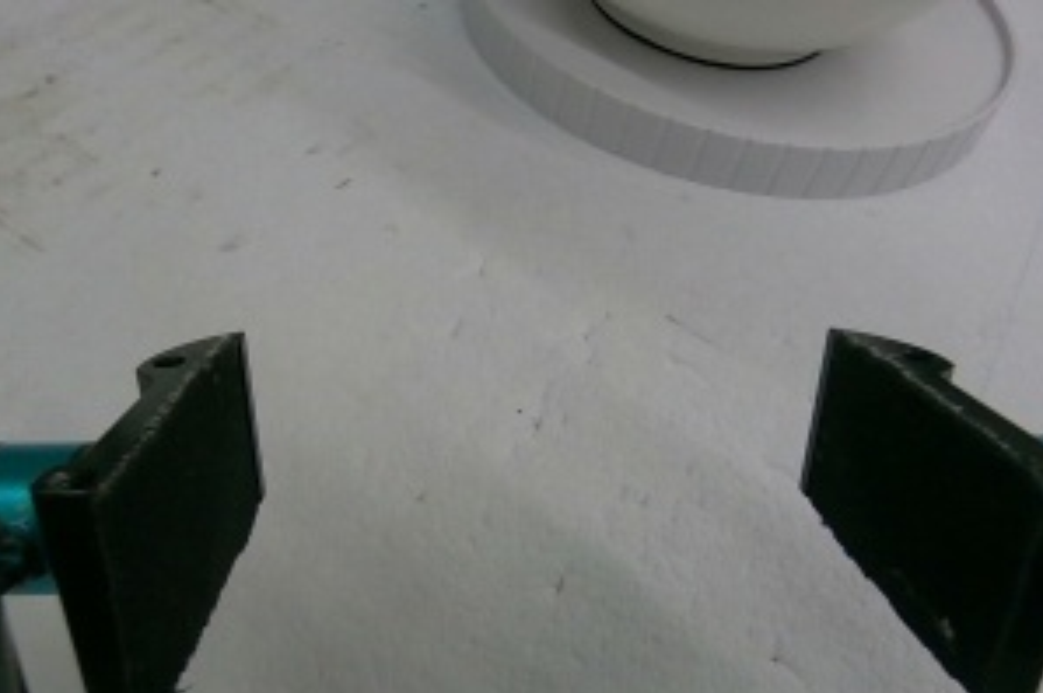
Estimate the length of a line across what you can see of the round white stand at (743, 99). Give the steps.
Real size ≈ 13.3 cm
Edge pixels: (523, 99), (1002, 99)
Apparent size = 1002 - 523 = 479 px
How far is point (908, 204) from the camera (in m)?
0.198
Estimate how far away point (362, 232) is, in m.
0.173
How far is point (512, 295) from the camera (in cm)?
16.6
